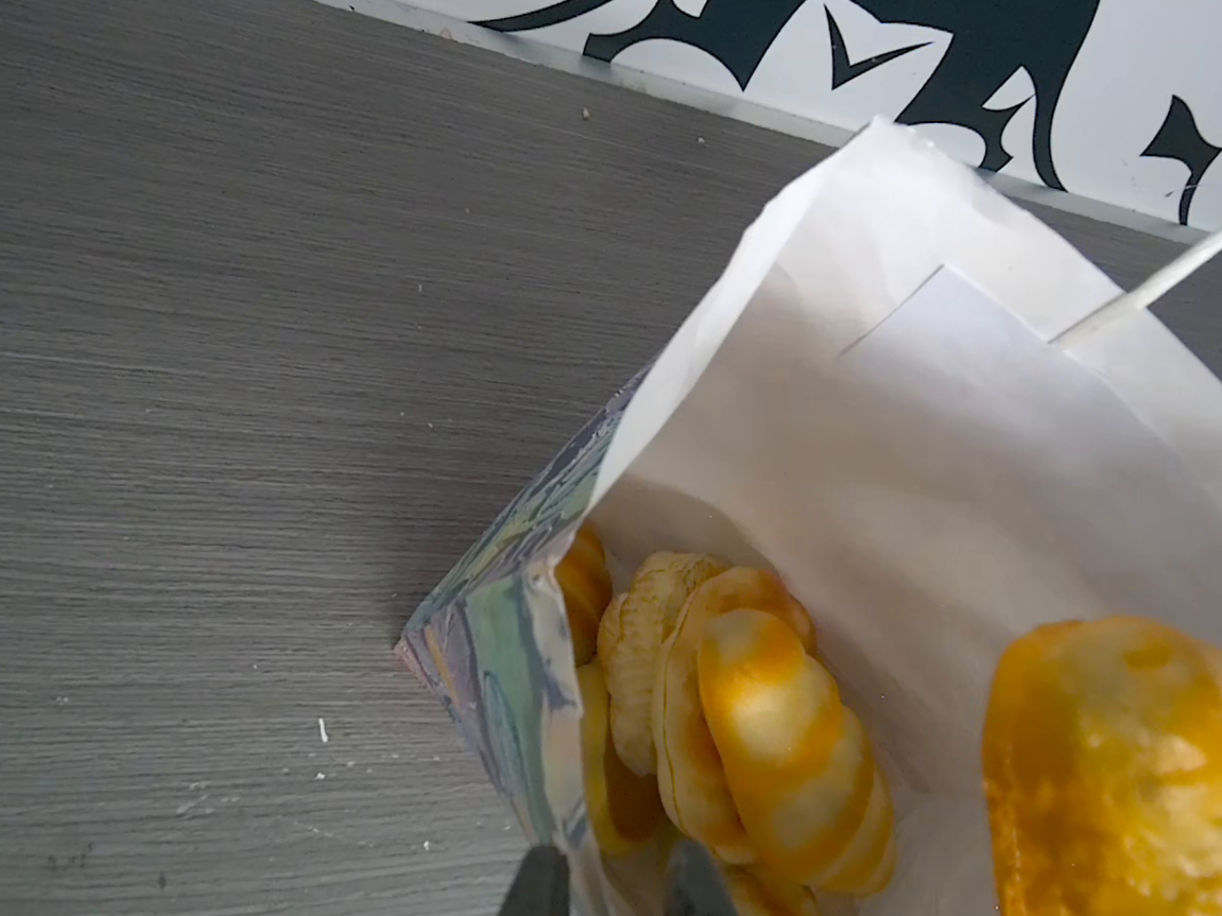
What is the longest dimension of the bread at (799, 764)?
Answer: 89 millimeters
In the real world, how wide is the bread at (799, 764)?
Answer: 45 millimeters
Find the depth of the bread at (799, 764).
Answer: 210 millimeters
